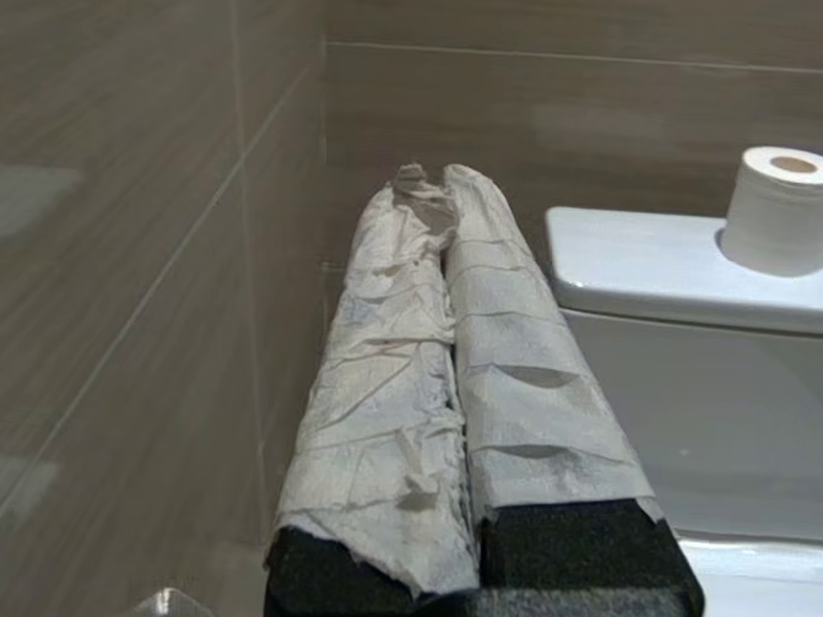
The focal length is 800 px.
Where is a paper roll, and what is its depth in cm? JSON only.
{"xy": [783, 215], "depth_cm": 72.0}
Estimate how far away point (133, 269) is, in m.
0.42
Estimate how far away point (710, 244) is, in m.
0.79
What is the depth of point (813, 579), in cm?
79.9
